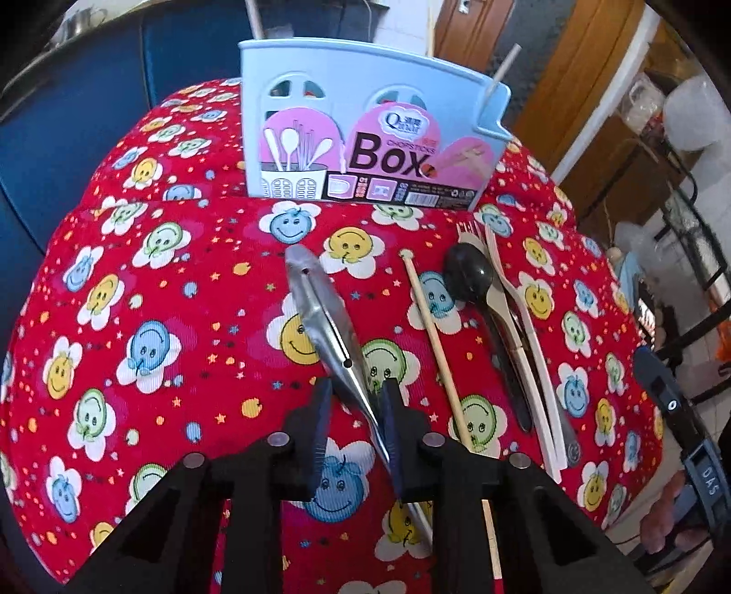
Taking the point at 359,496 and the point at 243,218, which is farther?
the point at 243,218

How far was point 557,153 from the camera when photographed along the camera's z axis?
102.7cm

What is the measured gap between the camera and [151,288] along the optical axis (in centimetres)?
12.9

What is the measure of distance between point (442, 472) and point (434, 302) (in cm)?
10.5

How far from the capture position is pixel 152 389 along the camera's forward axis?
10.6 centimetres

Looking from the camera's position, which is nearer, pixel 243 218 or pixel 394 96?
pixel 394 96

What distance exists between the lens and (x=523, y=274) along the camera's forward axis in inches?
7.23

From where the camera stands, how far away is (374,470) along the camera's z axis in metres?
0.109

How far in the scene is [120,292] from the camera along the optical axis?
12.3 cm

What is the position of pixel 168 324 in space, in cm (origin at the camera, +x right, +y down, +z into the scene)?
(-9.9, 0.6, 12.3)

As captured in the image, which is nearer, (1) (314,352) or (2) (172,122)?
(1) (314,352)

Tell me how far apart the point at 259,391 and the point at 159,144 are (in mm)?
266

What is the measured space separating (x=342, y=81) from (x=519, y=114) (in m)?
1.490

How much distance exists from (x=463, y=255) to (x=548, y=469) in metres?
0.137

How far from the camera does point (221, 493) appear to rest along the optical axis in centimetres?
6.2

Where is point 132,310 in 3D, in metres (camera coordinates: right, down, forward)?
(-0.127, -0.001, 0.120)

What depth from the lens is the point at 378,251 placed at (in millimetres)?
164

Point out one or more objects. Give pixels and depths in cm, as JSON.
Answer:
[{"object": "metal utensil", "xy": [320, 315], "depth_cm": 12.5}, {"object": "white utensil", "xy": [526, 329], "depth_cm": 15.1}, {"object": "beige fork", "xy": [471, 238], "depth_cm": 16.8}, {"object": "black spoon", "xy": [471, 279], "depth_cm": 14.9}, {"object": "red smiley-patterned tabletop", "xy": [137, 320], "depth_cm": 11.9}, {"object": "single wooden chopstick", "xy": [434, 347], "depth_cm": 13.8}]
